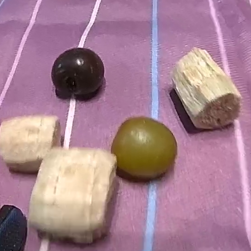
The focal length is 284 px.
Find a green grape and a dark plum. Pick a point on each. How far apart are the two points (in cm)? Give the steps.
Green grape: pixel (144, 147), depth ≈ 11.0 cm
Dark plum: pixel (77, 71), depth ≈ 13.4 cm
Difference across the image ≈ 4.8 cm
Depth difference = 13.4 − 11.0 = 2.4 cm
Distance = √(difference across the image² + depth difference²) = √(4.8² + 2.4²) = 5.4 cm
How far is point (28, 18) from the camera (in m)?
0.185
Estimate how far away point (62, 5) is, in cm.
19.3
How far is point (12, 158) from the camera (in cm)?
10.9
